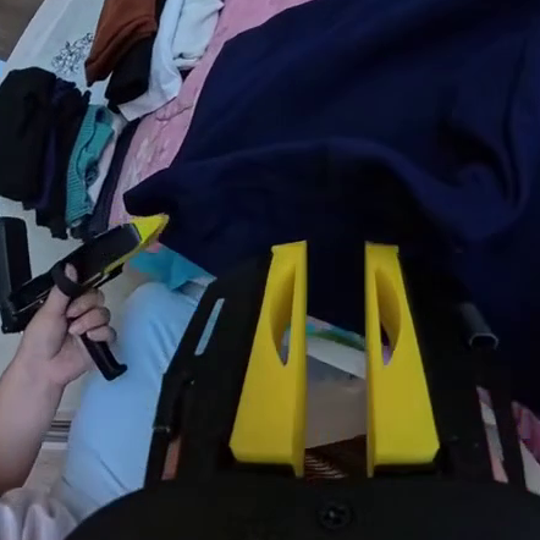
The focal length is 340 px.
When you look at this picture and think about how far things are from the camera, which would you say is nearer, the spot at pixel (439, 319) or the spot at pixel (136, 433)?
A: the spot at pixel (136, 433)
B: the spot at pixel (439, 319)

B

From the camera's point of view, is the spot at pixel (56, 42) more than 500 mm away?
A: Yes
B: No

A

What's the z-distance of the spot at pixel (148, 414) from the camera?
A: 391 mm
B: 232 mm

A

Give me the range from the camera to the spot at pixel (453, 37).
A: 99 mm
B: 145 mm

B

